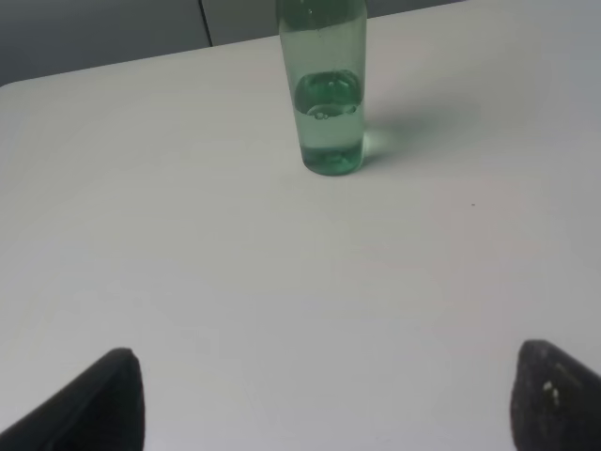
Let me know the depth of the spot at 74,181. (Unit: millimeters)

527 mm

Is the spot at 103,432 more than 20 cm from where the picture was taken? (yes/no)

no

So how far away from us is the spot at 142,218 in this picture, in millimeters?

489 mm

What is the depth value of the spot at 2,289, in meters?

0.452 m

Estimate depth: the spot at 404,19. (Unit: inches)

25.8 in

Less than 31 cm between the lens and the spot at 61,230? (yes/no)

no

